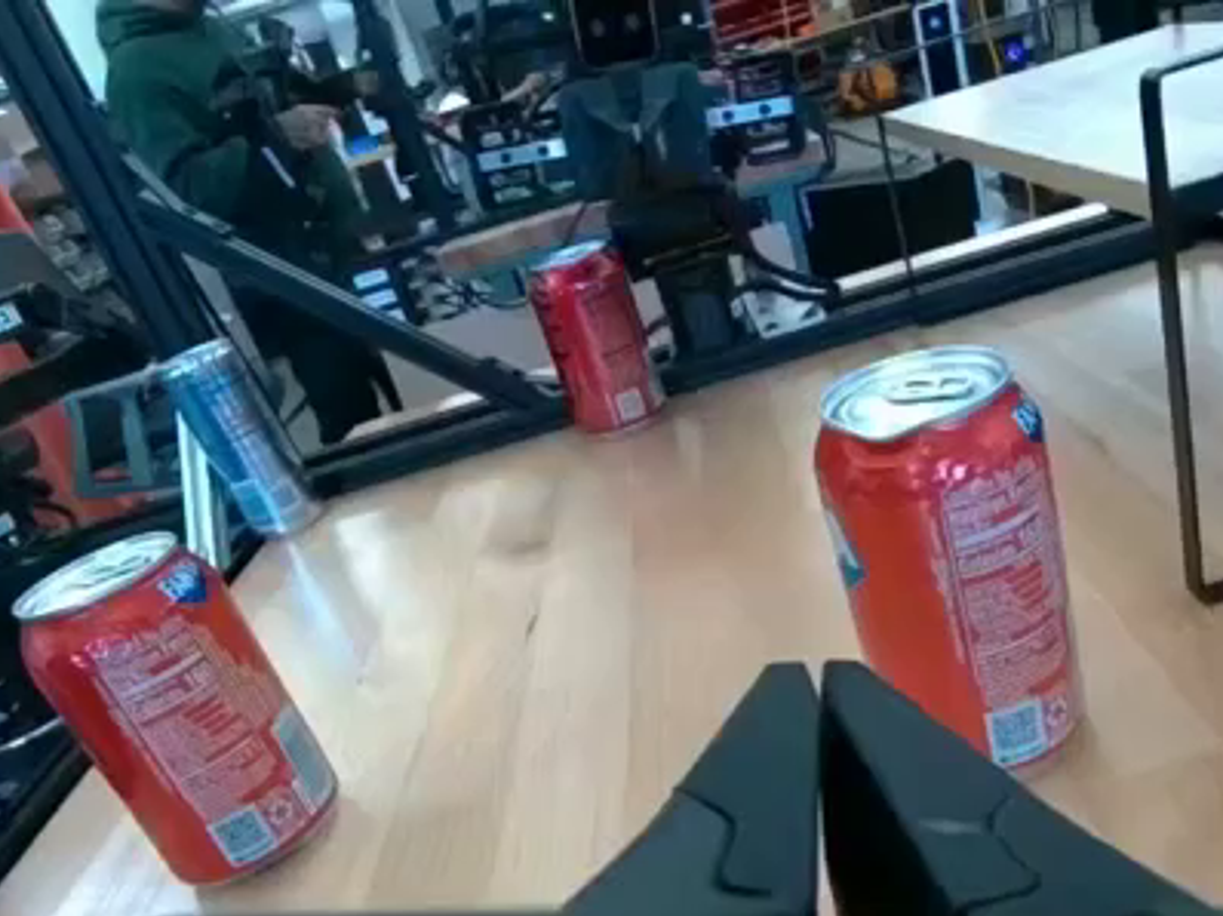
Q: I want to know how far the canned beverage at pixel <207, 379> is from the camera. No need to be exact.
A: 659 millimetres
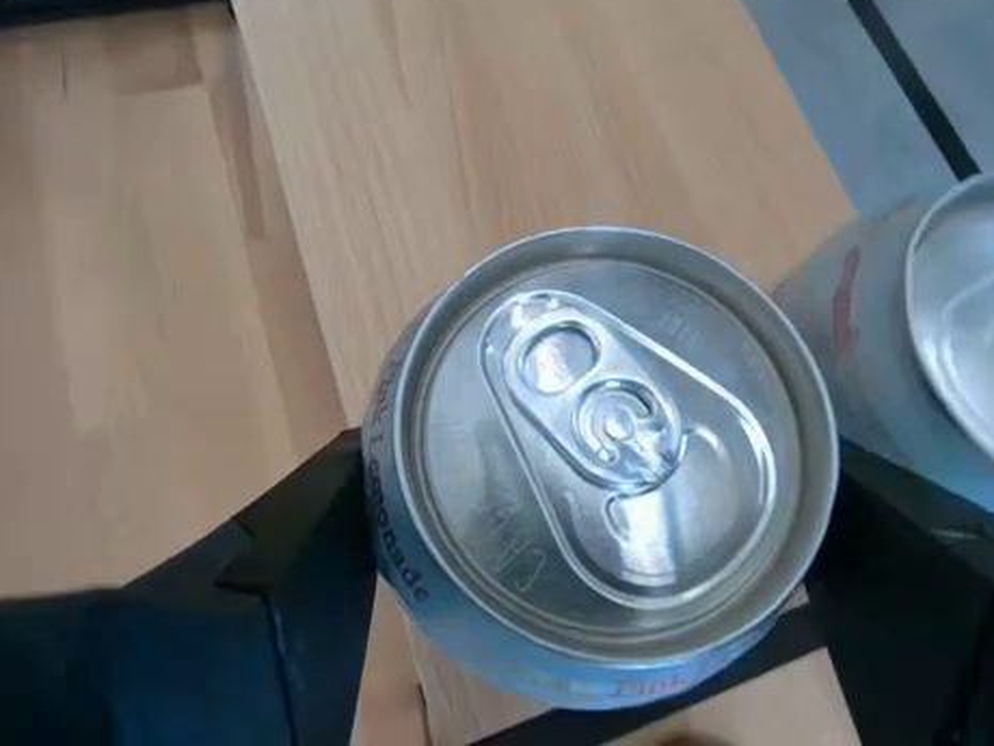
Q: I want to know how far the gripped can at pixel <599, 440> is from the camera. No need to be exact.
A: 80 millimetres
